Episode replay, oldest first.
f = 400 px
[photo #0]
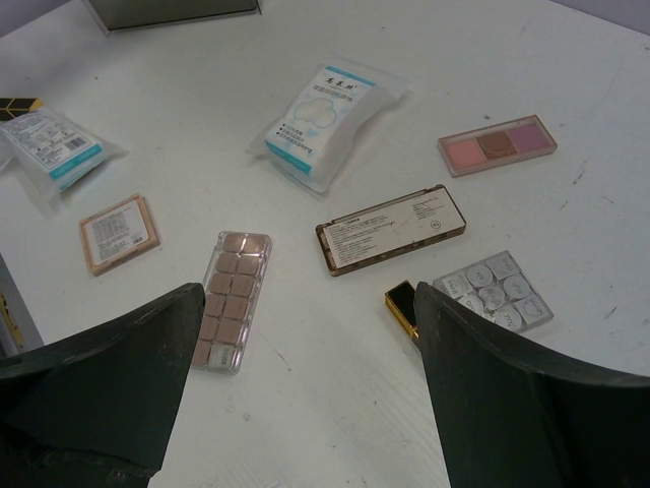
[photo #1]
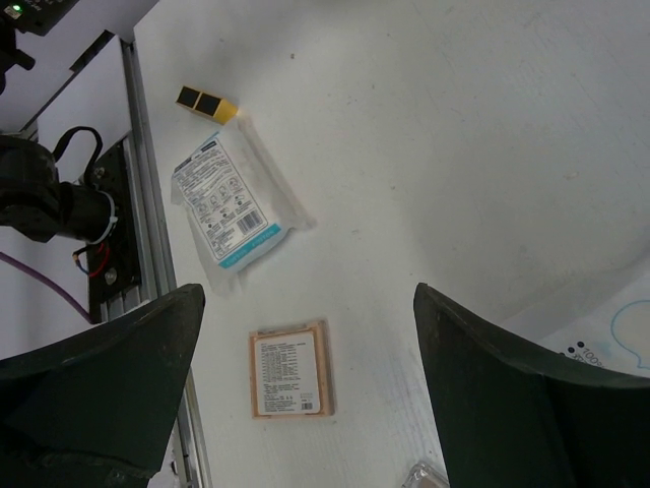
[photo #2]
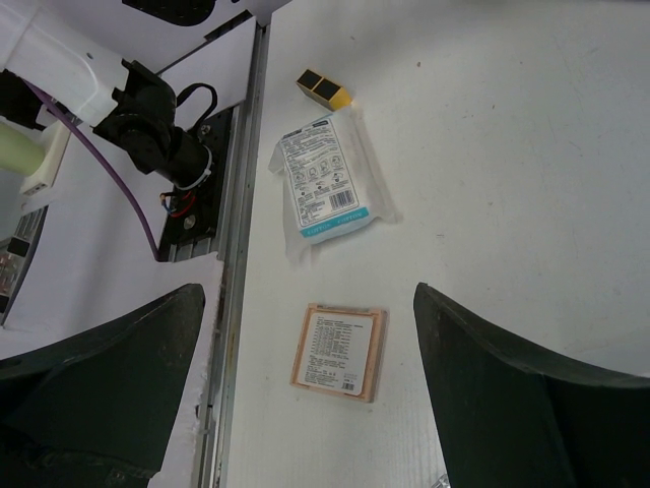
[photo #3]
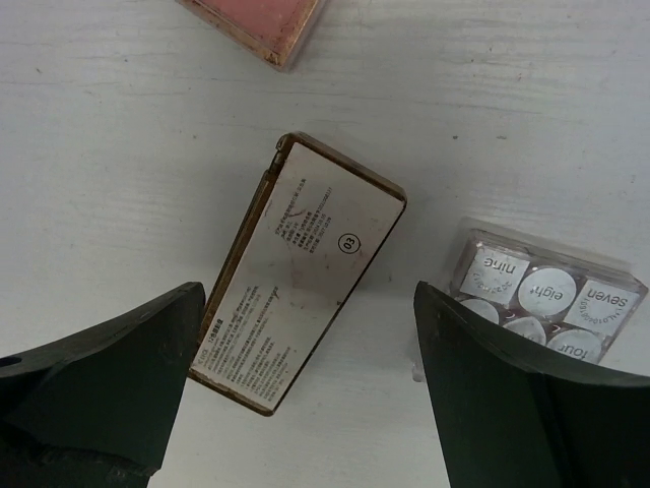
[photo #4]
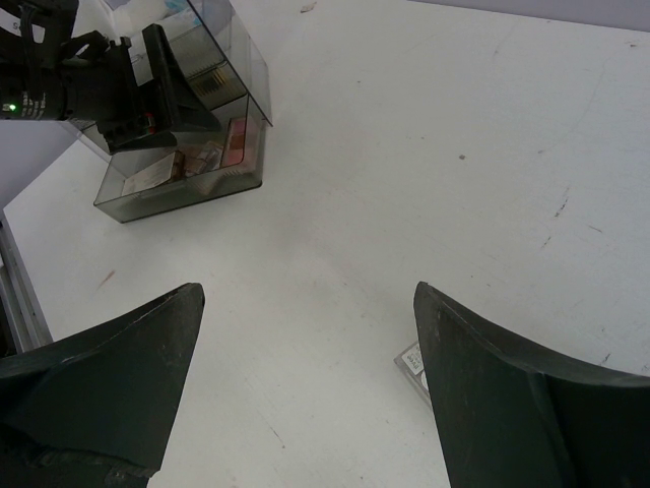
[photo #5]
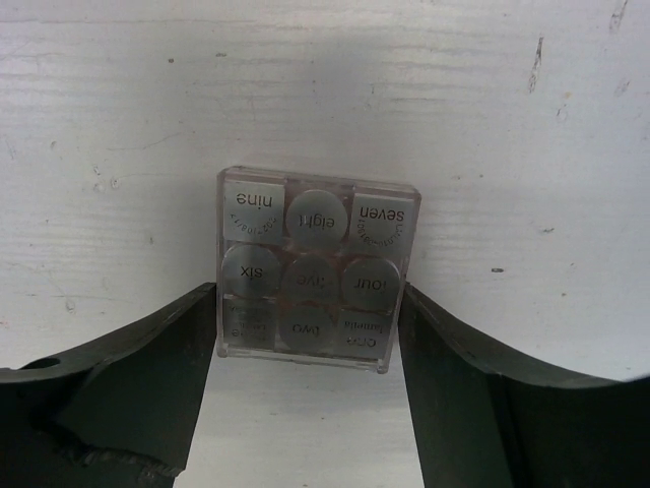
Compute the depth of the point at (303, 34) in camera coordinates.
About 0.119 m.
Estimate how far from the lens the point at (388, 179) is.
About 0.135 m.
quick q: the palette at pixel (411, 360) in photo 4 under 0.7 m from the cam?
Yes.
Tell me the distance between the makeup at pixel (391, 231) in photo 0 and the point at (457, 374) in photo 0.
About 0.262 m.
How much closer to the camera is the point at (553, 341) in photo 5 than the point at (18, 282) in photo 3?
0.046 m.
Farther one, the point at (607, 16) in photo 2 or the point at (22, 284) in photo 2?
The point at (22, 284) in photo 2.
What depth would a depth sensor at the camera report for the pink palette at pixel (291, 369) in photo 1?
About 0.311 m.
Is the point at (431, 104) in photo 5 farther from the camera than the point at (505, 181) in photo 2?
No.
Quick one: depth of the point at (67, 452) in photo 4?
About 0.072 m.
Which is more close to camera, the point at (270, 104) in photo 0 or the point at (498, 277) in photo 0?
The point at (498, 277) in photo 0.
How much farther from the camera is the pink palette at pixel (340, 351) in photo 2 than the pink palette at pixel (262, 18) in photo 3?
0.182 m.
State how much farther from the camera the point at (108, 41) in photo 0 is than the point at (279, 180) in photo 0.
About 0.187 m.
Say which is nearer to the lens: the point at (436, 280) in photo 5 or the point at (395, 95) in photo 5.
The point at (395, 95) in photo 5.
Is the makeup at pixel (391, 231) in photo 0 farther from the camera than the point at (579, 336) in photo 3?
Yes.
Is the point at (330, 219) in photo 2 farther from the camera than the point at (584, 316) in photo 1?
Yes.
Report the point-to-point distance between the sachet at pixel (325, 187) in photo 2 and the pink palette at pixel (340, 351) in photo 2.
About 0.138 m.
